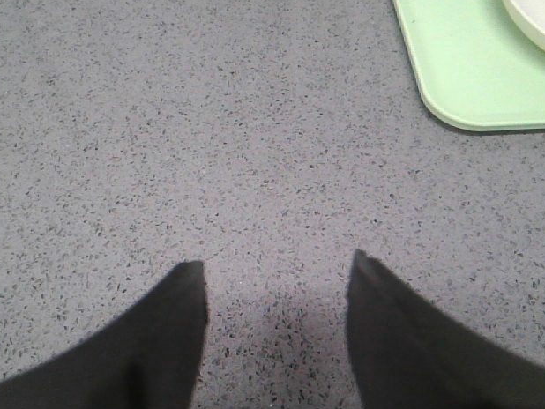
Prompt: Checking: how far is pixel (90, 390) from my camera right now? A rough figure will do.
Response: approximately 0.06 metres

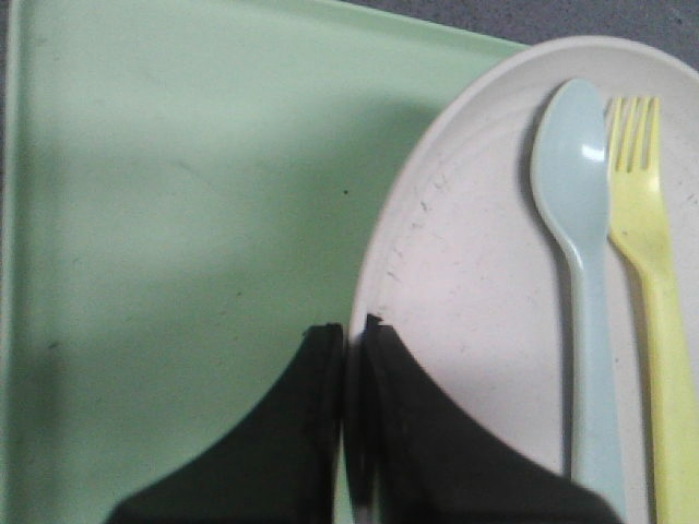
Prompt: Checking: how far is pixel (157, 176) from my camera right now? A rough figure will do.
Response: approximately 0.21 metres

